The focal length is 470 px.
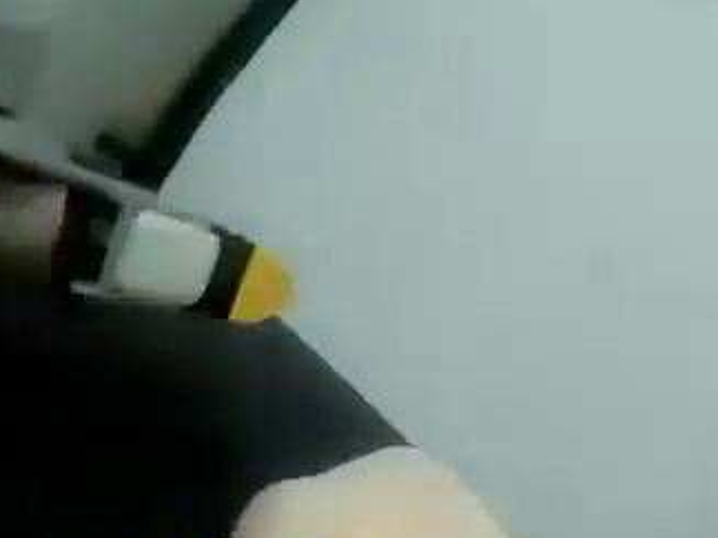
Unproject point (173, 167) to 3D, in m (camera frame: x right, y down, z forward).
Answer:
(-0.305, -0.183, 0.741)

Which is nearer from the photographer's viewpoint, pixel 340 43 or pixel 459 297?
pixel 459 297

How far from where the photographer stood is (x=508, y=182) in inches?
22.52

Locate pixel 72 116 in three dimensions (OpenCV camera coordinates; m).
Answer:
(-0.410, -0.252, 0.583)

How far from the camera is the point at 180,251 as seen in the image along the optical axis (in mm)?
102

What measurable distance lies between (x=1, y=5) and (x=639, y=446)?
941 millimetres

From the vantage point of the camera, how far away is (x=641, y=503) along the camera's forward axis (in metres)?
0.433

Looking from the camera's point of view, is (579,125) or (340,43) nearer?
(579,125)

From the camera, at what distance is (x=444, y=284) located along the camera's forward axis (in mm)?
574

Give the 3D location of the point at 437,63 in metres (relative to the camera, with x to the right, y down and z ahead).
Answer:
(0.125, -0.303, 0.635)

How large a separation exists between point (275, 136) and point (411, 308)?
0.333 metres

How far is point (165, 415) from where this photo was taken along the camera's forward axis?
8.54 inches

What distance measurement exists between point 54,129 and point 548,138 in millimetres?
689

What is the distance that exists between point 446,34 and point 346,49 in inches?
6.19

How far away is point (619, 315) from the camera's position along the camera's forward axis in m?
0.496

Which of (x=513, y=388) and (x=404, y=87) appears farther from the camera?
(x=404, y=87)

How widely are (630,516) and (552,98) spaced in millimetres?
529

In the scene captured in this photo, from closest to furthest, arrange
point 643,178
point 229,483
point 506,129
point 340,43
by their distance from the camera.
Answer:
point 229,483
point 643,178
point 506,129
point 340,43

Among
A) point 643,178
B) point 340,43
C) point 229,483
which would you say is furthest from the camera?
point 340,43

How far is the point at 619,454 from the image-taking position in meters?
0.459

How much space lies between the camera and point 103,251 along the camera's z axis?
3.38 inches

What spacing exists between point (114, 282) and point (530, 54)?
670mm

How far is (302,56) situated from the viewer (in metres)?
0.708
